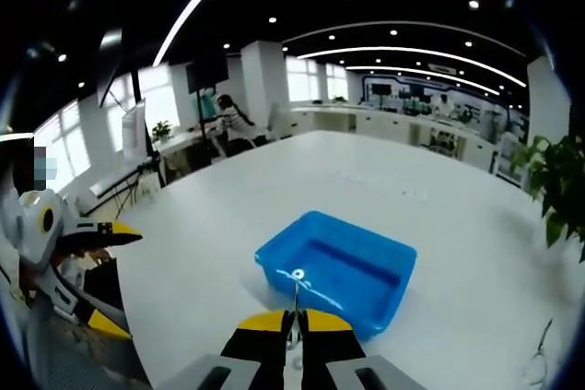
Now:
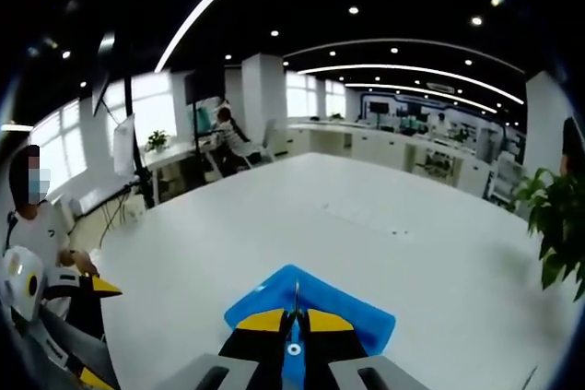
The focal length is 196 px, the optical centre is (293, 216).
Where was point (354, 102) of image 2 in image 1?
[356, 85]
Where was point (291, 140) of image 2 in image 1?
[295, 124]
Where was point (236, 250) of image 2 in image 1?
[255, 211]
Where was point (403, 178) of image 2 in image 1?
[410, 151]
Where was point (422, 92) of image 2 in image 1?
[424, 74]
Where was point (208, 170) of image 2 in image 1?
[215, 156]
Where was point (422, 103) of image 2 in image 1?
[424, 85]
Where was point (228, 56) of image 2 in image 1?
[226, 45]
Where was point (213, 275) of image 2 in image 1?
[234, 233]
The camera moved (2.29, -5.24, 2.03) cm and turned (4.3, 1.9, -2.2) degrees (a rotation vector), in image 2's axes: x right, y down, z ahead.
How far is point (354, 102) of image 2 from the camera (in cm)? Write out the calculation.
In image 1: (356, 85)
Lens distortion: too large to triangulate
Estimated depth ≈ 539.4 cm
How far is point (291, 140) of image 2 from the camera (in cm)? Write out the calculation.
In image 1: (295, 124)
Lens distortion: too large to triangulate
Estimated depth ≈ 341.1 cm
